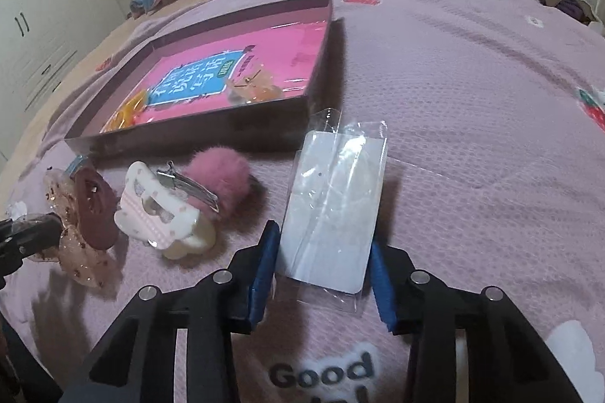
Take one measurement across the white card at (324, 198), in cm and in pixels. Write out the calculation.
Physical size ≈ 4.0 cm
Endpoints: (290, 191), (378, 210)
Size in the image = √((378 - 290)² + (210 - 191)²) = 90 px
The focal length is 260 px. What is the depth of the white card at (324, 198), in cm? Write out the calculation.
Distance from the camera = focal length · physical size / size in the image = 260 · 4.0 / 90 = 11.6 cm
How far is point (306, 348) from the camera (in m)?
0.088
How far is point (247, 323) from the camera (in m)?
0.063
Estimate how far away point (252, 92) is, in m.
0.165
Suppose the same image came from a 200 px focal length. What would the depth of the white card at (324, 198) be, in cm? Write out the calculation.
Distance from the camera = focal length · physical size / size in the image = 200 · 4.0 / 90 = 8.9 cm
